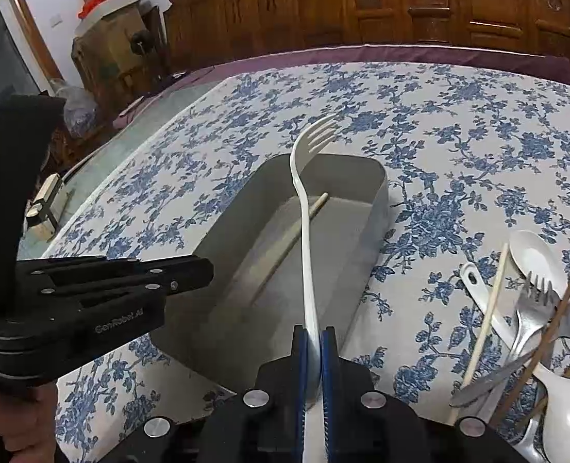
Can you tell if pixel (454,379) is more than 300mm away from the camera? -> No.
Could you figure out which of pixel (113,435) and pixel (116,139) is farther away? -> pixel (116,139)
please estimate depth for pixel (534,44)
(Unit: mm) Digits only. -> 714
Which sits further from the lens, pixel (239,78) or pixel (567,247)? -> pixel (239,78)
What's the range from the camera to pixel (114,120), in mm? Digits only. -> 1639
